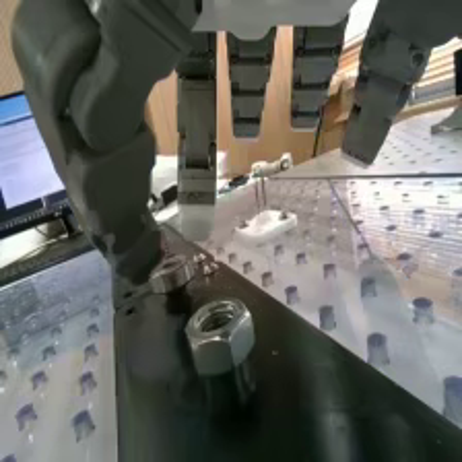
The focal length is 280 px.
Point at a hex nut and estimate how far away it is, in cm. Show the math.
Pixel: (221, 335)
Opposite edges: (191, 345), (252, 327)
Apparent size = √((252 − 191)² + (345 − 327)²) = 64 px
Actual size ≈ 1.8 cm
Depth = focal length × actual size ÷ apparent size = 280 × 1.8 ÷ 64 = 7.9 cm
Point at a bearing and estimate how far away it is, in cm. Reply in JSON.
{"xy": [172, 273], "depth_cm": 13.5}
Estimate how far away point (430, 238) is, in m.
0.140
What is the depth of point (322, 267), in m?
0.149
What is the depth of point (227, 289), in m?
0.141
